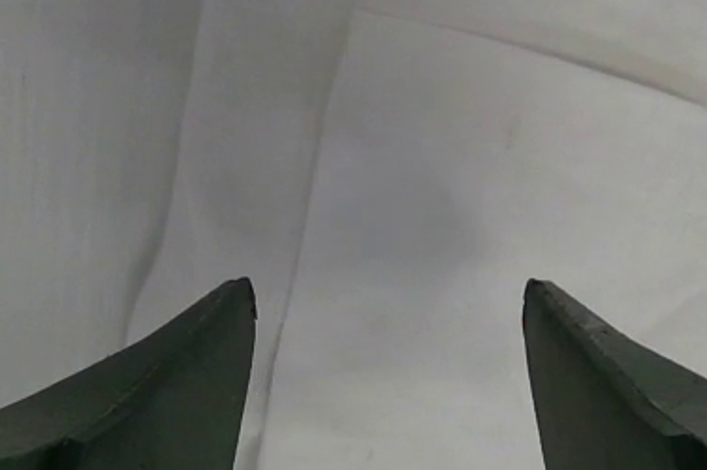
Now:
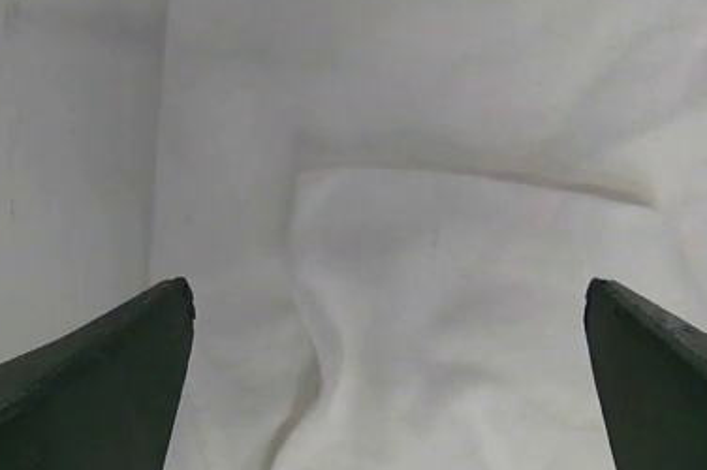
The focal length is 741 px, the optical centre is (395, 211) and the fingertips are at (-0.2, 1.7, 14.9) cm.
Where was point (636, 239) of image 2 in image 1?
[703, 151]
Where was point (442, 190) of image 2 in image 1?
[506, 72]
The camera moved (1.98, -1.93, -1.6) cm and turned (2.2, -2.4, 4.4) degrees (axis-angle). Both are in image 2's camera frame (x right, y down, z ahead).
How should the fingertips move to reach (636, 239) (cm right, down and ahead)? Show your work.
Match in image 1: (703, 151)
Lens distortion: small
Corrected for the turn = (703, 151) rotated by (-2.2, 2.4, -4.4) degrees = (734, 154)
Disparity in x = 734 - 636 = 98 px
Pixels from centre = 734 - 395 = 339 px
Depth = (focal length * move right - pixels from centre * move ahead) / disparity = (741 * 1.98 - 339 * (-1.6)) / 98 = (1467.18 - (-542.4)) / 98 = 2009.58 / 98 = 20.5 cm
Right of the camera = (x - centre x) * depth / focal length = (636 - 395) * 20.5 / 741 = 6.7 cm
Down from the camera = (y - centre y) * depth / focal length = (239 - 211) * 20.5 / 741 = 0.8 cm
Offset = (right, down, depth) - fingertips = (6.7, 0.8, 20.5) - (-0.2, 1.7, 14.9) = (6.9, -0.9, 5.6) cm
Between the fingers? no
